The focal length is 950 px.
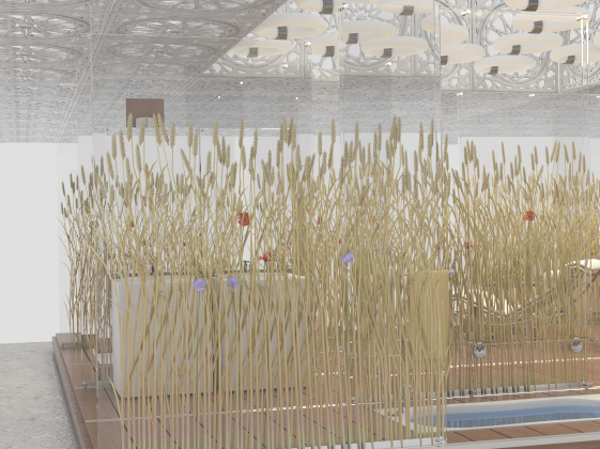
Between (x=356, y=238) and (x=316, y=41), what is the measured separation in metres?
1.02

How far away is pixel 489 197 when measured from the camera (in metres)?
6.45

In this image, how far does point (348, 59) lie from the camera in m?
4.85

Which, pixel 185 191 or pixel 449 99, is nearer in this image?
pixel 185 191

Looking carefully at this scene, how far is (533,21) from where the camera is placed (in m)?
6.56

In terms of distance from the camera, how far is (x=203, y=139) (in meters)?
4.63

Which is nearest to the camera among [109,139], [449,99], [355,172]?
[109,139]

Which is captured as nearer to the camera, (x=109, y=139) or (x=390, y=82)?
(x=109, y=139)

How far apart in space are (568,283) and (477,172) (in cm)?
102

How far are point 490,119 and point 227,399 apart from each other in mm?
2901

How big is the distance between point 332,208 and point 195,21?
3.78ft

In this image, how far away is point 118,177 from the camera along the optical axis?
4509 mm

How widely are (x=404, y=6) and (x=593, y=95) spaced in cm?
669

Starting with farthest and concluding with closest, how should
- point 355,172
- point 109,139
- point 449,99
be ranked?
point 449,99 > point 355,172 > point 109,139

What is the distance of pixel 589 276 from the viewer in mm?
6672

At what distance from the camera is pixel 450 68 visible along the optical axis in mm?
6378

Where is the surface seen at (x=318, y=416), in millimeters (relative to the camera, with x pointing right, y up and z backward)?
(91, -969, -4793)

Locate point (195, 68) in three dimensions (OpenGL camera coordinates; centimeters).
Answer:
(-51, 76, -462)

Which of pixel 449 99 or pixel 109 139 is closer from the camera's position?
pixel 109 139

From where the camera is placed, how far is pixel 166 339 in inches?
180

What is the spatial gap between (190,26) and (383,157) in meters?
1.18

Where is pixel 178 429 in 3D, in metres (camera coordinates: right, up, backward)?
(-0.59, -1.00, -4.59)

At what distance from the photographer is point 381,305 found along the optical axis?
4.89 metres
